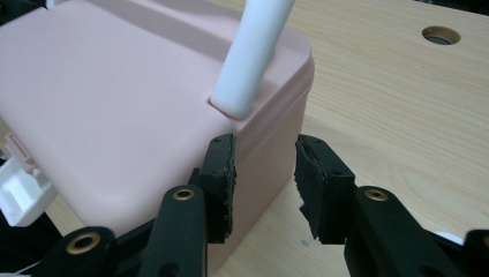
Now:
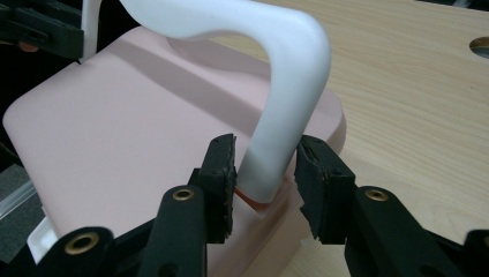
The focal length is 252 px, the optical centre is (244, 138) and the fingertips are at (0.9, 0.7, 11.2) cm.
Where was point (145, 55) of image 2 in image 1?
[118, 2]
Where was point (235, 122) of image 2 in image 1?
[206, 50]
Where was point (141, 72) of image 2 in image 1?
[113, 16]
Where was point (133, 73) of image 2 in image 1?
[105, 17]
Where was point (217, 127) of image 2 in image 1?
[191, 58]
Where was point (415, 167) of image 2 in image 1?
[375, 133]
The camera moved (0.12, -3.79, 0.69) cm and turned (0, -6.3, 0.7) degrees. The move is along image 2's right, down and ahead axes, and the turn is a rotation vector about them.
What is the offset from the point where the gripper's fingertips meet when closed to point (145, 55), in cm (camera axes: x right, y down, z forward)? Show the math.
Same point in image 1: (118, 2)
Lens distortion: small
Corrected for the turn = (118, 2) rotated by (0, 6.3, -0.7) degrees = (149, 10)
Disparity in y = 10 - 55 = -45 px
Pixels from centre = 10 - 138 = -128 px
Depth = (focal length × move down - pixels from centre × move ahead) / disparity = (252 × (-3.79) - (-128) × 0.69) / (-45) = (-955.08 - (-88.32)) / (-45) = -866.76 / (-45) = 19.3 cm
Right of the camera = (x - centre x) × depth / focal length = (145 - 244) × 19.3 / 252 = -7.6 cm
Down from the camera = (y - centre y) × depth / focal length = (55 - 138) × 19.3 / 252 = -6.4 cm
From the fingertips = (right, down, depth) - fingertips = (-7.6, -6.4, 19.3) - (0.9, 0.7, 11.2) = (-8.5, -7.1, 8.1) cm
Between the fingers? no
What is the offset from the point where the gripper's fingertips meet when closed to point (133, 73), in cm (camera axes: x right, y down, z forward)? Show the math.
Same point in image 1: (105, 17)
Lens distortion: small
Corrected for the turn = (105, 17) rotated by (0, 6.3, -0.7) degrees = (138, 25)
Disparity in y = 25 - 73 = -48 px
Pixels from centre = 25 - 138 = -113 px
Depth = (focal length × move down - pixels from centre × move ahead) / disparity = (252 × (-3.79) - (-113) × 0.69) / (-48) = (-955.08 - (-77.97)) / (-48) = -877.11 / (-48) = 18.3 cm
Right of the camera = (x - centre x) × depth / focal length = (133 - 244) × 18.3 / 252 = -8.1 cm
Down from the camera = (y - centre y) × depth / focal length = (73 - 138) × 18.3 / 252 = -4.7 cm
From the fingertips = (right, down, depth) - fingertips = (-8.1, -4.7, 18.3) - (0.9, 0.7, 11.2) = (-9.0, -5.4, 7.1) cm
Between the fingers? no
